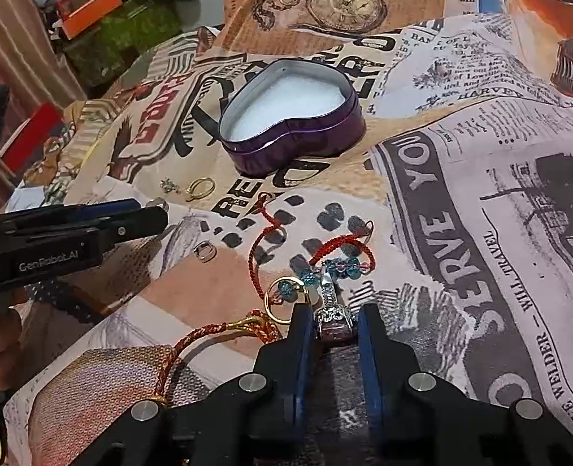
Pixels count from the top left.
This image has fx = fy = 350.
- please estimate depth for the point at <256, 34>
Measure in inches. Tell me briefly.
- Estimated at 19.1 inches.
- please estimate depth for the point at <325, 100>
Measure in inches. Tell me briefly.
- Estimated at 9.1 inches.
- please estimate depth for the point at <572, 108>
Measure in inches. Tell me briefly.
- Estimated at 7.1 inches.
